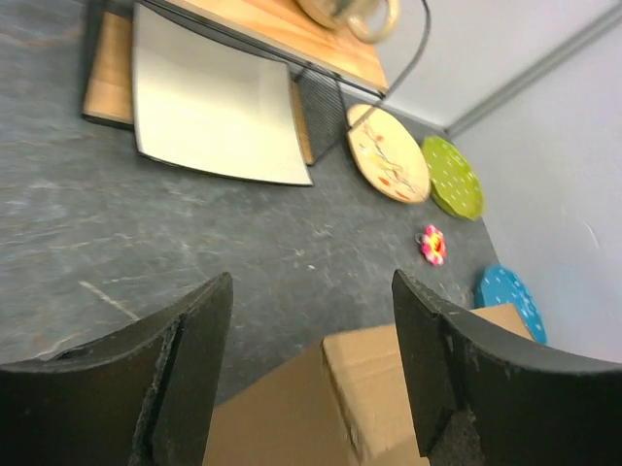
How far to the left or right of where the gripper is pointing is the plain brown paper box at (331, 408), in millimeters? Digits only. Use signs: + is left.
-9
Compute the depth of the plain brown paper box at (331, 408) in camera coordinates. Answer in millimeters. Digits only.
185
